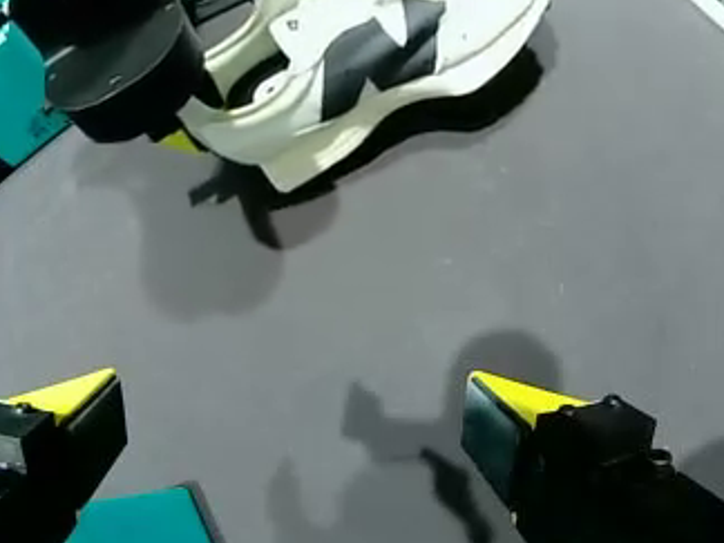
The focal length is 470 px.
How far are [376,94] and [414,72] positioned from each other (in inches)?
1.10

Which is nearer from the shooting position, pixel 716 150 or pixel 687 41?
pixel 716 150

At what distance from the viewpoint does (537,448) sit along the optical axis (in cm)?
8.5

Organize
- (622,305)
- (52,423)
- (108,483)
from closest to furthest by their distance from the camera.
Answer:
1. (52,423)
2. (622,305)
3. (108,483)

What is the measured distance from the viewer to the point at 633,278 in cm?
29.3

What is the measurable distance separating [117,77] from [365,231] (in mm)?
213

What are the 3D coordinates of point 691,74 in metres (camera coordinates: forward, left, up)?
(0.321, -0.302, 0.160)

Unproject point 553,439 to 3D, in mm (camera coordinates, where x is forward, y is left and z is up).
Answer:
(81, -36, -32)

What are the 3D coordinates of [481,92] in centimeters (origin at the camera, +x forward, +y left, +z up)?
(35.3, -9.9, 14.1)

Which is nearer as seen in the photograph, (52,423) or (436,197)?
(52,423)

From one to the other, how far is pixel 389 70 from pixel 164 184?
0.762ft

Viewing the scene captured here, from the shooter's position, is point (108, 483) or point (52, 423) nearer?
point (52, 423)

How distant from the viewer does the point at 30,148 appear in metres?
0.428

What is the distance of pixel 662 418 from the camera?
0.864 ft

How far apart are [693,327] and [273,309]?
1.002 ft

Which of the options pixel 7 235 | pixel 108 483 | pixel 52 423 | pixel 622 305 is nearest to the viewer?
pixel 52 423

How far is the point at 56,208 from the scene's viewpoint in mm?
407

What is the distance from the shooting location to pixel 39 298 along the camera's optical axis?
1.250 ft

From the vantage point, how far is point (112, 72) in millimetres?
157

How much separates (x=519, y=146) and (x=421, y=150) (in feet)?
0.250

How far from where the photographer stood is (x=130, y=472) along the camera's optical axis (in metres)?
0.319

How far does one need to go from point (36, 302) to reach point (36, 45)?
303 millimetres

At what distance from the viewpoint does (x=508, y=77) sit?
0.353 metres
